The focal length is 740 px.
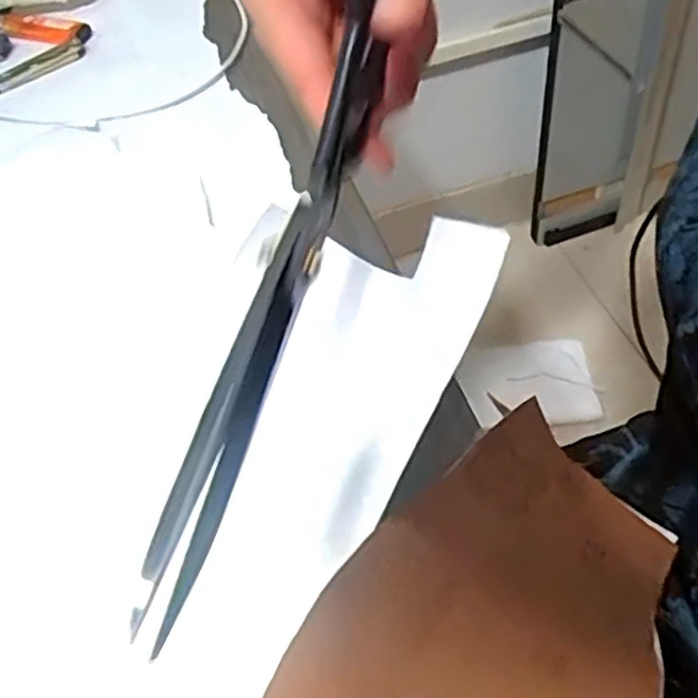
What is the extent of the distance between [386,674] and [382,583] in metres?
0.025

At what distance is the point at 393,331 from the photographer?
318 millimetres

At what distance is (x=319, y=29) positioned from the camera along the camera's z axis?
0.278 metres

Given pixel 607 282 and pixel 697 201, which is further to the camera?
pixel 607 282

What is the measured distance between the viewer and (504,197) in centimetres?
135.1

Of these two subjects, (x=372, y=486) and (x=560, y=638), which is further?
(x=372, y=486)

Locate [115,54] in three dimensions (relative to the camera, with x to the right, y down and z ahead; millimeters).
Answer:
(-178, -224, 547)

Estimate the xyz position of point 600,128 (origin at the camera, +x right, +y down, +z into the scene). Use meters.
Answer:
(0.394, -0.344, 1.152)

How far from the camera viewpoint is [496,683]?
0.204 m

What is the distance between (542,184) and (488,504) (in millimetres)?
1012

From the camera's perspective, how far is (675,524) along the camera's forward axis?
0.318 m

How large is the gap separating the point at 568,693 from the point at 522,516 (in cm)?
10.7

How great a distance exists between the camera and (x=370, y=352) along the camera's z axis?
1.028ft

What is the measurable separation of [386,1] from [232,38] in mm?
330

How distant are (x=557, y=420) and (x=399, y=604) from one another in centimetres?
95.5

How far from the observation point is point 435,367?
0.304m

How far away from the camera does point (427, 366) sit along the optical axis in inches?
11.94

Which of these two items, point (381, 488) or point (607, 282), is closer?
point (381, 488)

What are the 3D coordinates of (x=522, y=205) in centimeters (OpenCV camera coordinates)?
(32.1, -26.6, 136.9)

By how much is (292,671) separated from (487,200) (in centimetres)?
122.1

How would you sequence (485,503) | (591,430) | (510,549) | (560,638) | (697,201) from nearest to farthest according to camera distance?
(560,638), (697,201), (510,549), (485,503), (591,430)

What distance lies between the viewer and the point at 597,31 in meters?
1.047

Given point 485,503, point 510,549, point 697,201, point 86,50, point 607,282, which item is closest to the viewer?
point 697,201
